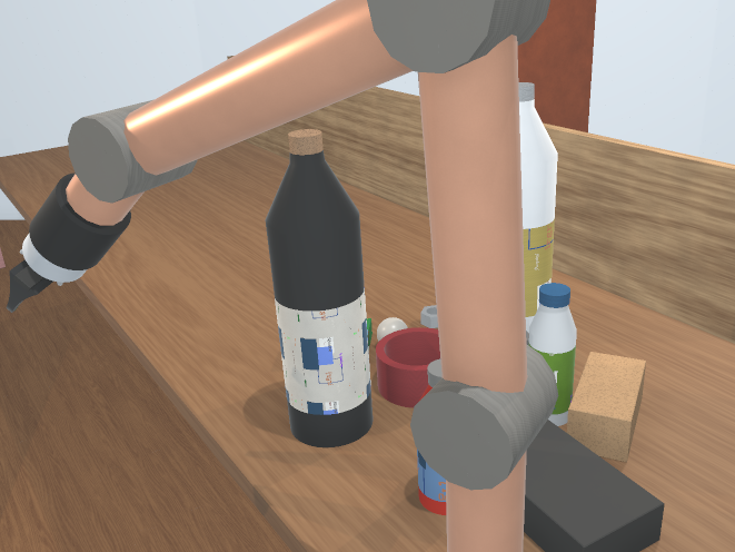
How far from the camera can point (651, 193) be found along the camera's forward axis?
42.19 inches

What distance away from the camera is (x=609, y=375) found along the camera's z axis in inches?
29.71

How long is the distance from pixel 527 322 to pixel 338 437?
0.291 metres

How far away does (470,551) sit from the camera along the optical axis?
0.484m

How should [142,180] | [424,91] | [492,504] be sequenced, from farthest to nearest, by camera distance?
1. [142,180]
2. [492,504]
3. [424,91]

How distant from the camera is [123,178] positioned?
0.571 m

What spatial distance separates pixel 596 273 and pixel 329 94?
874 mm

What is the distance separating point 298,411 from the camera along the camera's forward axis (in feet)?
2.458

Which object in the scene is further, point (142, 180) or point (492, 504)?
point (142, 180)

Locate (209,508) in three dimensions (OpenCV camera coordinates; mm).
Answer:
(-403, 593, 1917)

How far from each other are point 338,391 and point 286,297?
0.109 metres

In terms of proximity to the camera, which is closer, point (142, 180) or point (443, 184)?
point (443, 184)

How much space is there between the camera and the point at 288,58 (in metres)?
0.430

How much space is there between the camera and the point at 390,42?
36.4 cm

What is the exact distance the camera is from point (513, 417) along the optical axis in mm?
425

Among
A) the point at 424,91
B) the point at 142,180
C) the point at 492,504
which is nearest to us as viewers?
the point at 424,91

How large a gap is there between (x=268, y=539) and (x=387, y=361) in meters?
1.162

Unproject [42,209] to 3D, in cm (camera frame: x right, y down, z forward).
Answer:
(-27.6, -5.6, 64.2)

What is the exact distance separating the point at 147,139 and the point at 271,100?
13.8 cm

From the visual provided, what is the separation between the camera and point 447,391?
1.404 feet

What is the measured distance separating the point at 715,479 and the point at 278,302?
43.8 centimetres

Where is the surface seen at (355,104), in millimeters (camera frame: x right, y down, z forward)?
(-27, -388, 1681)
